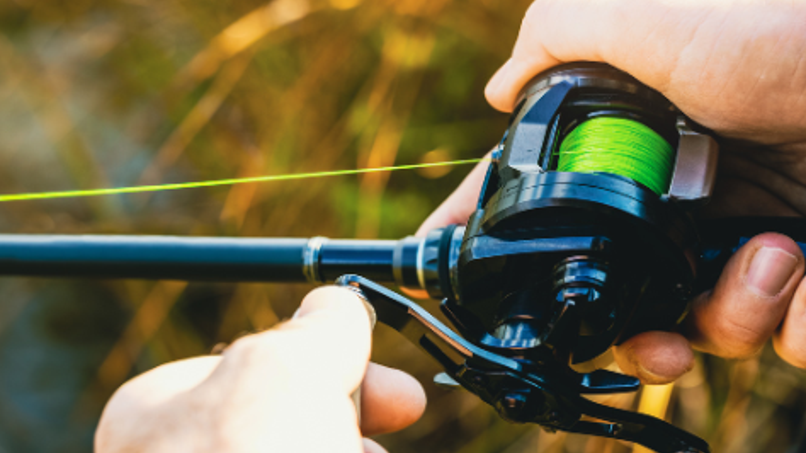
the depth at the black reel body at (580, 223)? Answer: ~23.7cm
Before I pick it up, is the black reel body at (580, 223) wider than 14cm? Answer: no
